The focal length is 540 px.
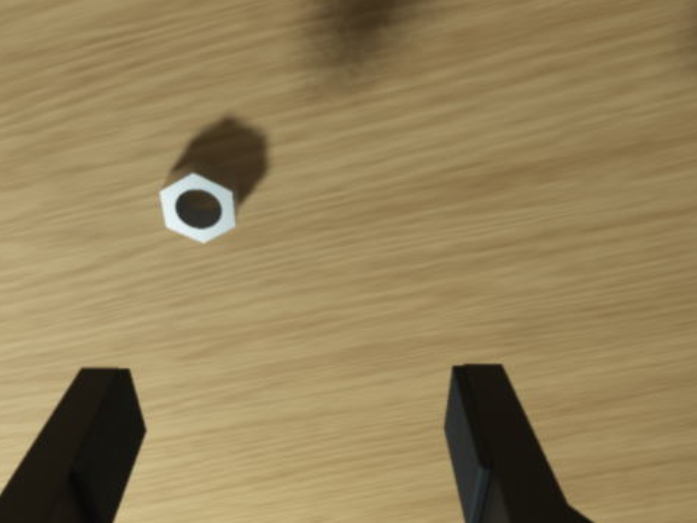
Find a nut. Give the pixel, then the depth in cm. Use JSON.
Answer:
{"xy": [192, 215], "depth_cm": 15.5}

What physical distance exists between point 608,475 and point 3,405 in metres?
0.258

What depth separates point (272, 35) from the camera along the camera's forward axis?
0.132 metres

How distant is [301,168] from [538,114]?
0.218ft

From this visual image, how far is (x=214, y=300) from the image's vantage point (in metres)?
0.180

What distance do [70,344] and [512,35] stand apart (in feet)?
0.560

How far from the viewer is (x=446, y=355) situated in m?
0.201

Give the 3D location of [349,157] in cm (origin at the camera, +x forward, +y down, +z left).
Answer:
(15.2, -3.0, 0.0)

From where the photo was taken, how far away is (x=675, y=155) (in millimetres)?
158

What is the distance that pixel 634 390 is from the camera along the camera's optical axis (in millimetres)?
219

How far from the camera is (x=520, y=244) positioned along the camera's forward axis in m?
0.174

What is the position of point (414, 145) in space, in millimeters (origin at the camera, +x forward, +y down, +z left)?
(151, -33, -18)

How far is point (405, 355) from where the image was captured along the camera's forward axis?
0.200m

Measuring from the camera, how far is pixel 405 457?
237 millimetres
